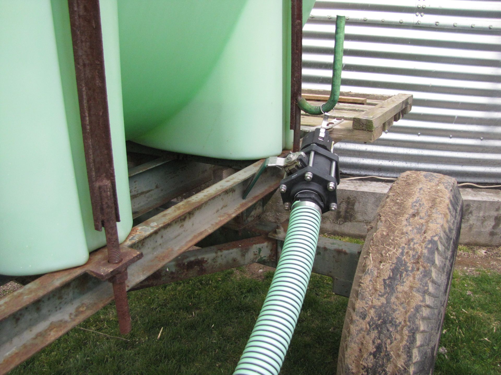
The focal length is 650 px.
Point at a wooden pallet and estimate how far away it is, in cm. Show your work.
Location: (359, 113)
Edges: (301, 115), (410, 109)
Apparent size = √((410 - 301)² + (115 - 109)²) = 109 px
Actual size ≈ 39.0 cm
Distance = focal length × actual size / apparent size = 650 × 39.0 / 109 = 232.6 cm
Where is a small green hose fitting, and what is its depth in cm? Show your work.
Location: (334, 73)
Edges: (318, 113), (344, 16)
Apparent size = √((344 - 318)² + (113 - 16)²) = 100 px
Actual size ≈ 27.0 cm
Distance = focal length × actual size / apparent size = 650 × 27.0 / 100 = 175.5 cm
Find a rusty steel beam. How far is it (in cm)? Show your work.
Location: (213, 260)
Edges: (130, 289), (275, 243)
Apparent size = √((275 - 130)² + (289 - 243)²) = 152 px
Actual size ≈ 45.3 cm
Distance = focal length × actual size / apparent size = 650 × 45.3 / 152 = 193.7 cm
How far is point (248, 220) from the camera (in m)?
2.14
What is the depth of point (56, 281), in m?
1.38
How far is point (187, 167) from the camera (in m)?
2.17
